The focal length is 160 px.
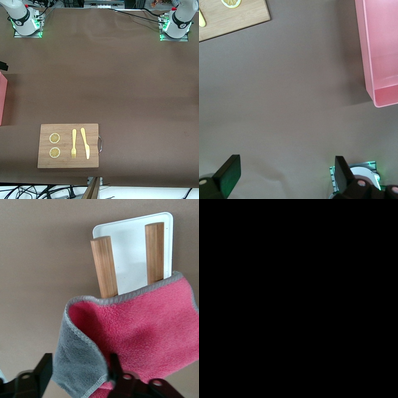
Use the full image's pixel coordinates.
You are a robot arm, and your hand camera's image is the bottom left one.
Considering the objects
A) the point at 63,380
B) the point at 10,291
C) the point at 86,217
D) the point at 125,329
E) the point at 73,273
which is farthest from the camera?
the point at 10,291

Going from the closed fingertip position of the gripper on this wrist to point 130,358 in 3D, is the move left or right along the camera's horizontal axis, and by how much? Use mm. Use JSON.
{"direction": "right", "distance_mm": 47}

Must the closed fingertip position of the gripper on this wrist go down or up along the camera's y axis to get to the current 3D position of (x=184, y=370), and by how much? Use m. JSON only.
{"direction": "down", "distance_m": 0.089}

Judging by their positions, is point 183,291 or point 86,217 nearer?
point 183,291

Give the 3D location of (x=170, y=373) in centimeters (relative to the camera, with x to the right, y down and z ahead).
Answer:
(6.8, 7.2, 15.7)

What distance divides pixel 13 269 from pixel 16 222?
0.285ft

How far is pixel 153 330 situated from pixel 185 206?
6.38 inches

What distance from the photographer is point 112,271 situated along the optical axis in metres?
0.125

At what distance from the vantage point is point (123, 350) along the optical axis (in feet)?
0.473

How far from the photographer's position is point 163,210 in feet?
0.678

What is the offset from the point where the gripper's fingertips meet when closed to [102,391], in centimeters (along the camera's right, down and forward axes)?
(2.3, 3.8, 1.2)

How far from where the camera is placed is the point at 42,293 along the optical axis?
310 mm

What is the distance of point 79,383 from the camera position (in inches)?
6.51

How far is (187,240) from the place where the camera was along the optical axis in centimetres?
22.0

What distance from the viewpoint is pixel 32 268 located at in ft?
0.935

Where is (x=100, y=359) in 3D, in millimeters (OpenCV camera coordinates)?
(1, 54, 142)

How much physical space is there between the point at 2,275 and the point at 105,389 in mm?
278

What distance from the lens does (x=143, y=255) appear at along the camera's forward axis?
0.776 feet

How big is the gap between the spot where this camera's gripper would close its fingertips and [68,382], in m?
0.031

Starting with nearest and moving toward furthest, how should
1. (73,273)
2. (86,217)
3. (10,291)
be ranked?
(86,217), (73,273), (10,291)

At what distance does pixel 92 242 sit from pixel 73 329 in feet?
0.238

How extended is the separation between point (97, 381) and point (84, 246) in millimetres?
187

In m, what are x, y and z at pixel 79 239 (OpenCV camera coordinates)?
(-0.031, -0.089, 0.244)

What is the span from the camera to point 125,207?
0.212 meters

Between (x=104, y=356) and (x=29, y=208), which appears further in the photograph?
(x=29, y=208)

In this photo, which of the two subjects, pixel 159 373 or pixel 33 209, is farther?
pixel 33 209

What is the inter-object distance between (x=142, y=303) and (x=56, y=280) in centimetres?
19.2
